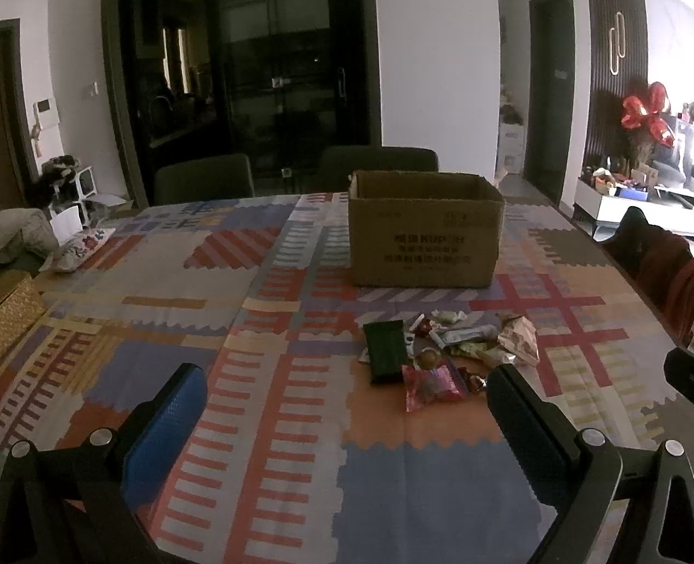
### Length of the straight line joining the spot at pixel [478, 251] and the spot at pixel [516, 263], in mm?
158

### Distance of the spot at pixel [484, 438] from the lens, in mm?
309

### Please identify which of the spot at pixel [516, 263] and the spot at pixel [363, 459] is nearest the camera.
spot at pixel [363, 459]

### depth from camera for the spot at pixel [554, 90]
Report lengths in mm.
2472

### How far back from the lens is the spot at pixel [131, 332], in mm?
472

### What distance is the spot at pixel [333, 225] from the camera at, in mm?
754

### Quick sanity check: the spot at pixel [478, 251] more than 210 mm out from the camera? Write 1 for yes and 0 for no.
1

